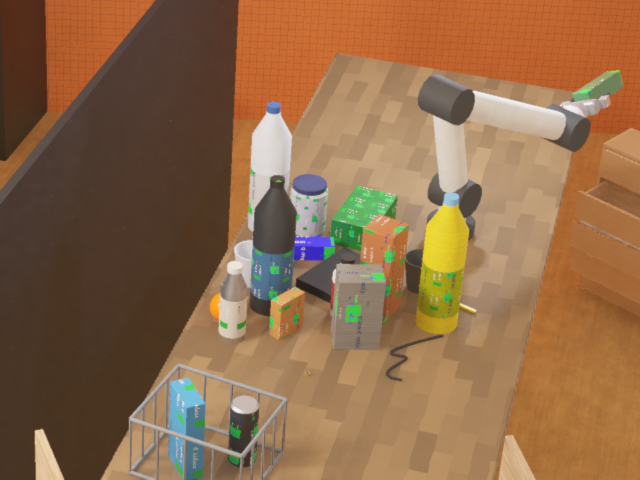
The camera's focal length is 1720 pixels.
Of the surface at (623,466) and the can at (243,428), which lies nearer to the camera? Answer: I'd say the can at (243,428).
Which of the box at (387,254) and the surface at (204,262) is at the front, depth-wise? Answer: Closer: the box at (387,254)
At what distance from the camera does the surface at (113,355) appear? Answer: Around 13.6 feet.
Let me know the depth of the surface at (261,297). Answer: It's 11.9 feet away.
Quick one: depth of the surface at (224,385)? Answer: Close to 11.2 feet.
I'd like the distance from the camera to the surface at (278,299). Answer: The camera is 11.6 feet from the surface at (278,299).
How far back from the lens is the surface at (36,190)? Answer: 11.1 feet, roughly.
